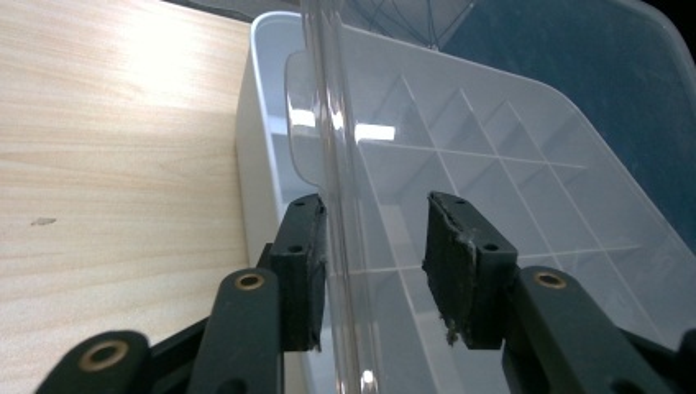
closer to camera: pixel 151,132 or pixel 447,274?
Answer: Pixel 447,274.
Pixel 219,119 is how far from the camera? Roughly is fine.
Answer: 248 millimetres.
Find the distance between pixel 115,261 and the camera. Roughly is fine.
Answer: 173 millimetres or so.
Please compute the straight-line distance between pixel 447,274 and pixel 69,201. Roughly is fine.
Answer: Just about 189 millimetres.
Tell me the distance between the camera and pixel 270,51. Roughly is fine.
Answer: That's 213 millimetres.
